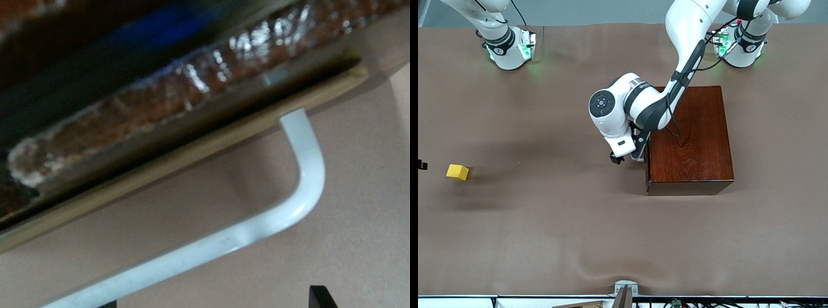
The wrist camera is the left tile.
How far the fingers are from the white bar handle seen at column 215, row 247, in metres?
0.082m
